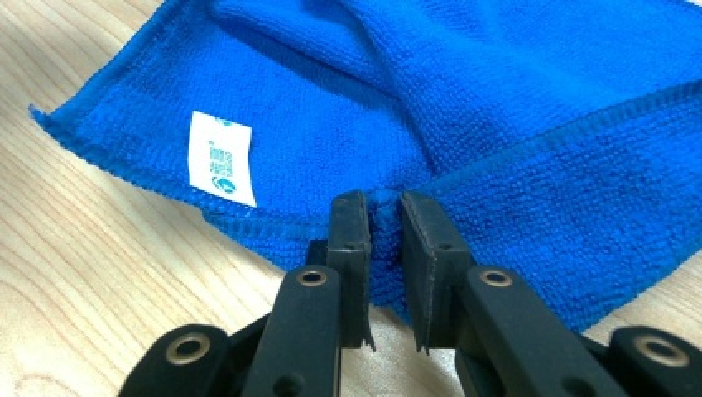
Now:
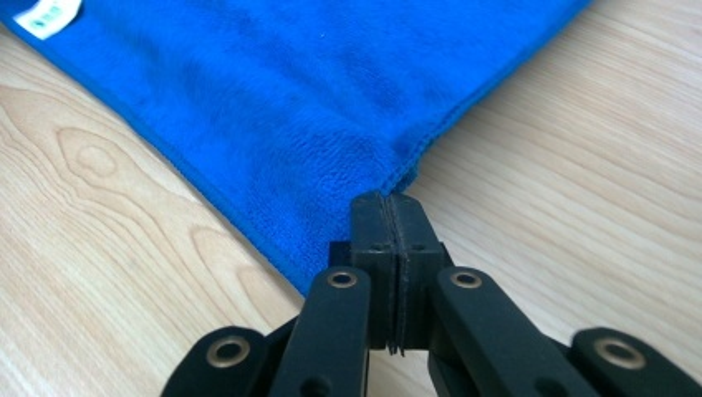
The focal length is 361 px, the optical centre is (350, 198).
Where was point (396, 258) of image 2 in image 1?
on the gripper
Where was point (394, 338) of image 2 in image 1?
on the gripper
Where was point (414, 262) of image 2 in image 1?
on the gripper
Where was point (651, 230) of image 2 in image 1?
out of view
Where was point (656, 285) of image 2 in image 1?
out of view
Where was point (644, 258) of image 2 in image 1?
out of view
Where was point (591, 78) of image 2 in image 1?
out of view
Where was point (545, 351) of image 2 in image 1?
on the gripper
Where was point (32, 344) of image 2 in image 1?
out of view
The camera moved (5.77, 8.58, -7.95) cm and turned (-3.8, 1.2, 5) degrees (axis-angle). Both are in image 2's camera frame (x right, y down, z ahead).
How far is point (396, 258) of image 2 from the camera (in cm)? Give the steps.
Match in image 1: it moves with the camera, so can't triangulate
Depth by eye ≈ 7.6 cm
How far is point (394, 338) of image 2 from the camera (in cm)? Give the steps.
Match in image 1: it moves with the camera, so can't triangulate
Depth by eye ≈ 7.8 cm
